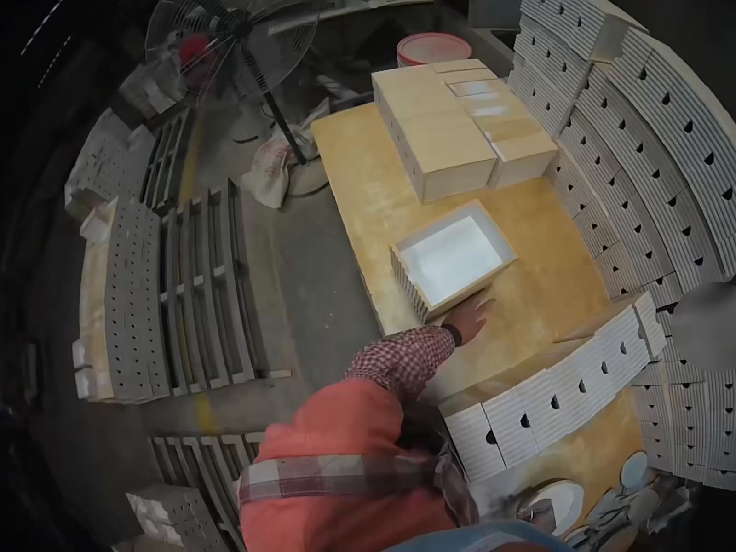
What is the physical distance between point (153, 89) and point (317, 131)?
2.447 metres

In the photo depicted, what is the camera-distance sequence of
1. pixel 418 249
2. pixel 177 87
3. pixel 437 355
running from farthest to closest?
pixel 177 87, pixel 418 249, pixel 437 355

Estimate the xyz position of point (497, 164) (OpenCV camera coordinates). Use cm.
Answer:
(31.4, -27.1, 60.0)

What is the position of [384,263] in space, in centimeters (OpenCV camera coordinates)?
(3.8, -2.9, 66.8)

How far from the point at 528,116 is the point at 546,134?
72 millimetres

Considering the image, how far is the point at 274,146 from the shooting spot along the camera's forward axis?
143.5cm

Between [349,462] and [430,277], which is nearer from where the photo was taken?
[349,462]

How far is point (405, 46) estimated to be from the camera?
827 mm

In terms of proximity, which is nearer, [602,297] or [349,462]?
[349,462]

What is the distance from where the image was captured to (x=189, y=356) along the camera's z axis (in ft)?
4.190

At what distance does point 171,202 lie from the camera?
1.572 m

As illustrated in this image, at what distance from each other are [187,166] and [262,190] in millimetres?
801

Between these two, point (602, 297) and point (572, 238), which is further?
point (572, 238)

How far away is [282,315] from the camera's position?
1358mm

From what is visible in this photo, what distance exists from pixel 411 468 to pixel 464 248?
450 millimetres

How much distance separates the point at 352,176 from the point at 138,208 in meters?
1.500

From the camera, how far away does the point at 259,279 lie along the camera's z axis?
1.447 m

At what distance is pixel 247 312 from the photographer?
139.6 cm

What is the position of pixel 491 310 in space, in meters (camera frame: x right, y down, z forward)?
(0.275, 0.079, 0.589)

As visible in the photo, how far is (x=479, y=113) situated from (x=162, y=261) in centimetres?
178.4

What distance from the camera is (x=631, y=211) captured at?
401mm

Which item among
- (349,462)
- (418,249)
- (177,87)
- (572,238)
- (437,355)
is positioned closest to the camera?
(349,462)

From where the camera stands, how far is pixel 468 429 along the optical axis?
379 millimetres
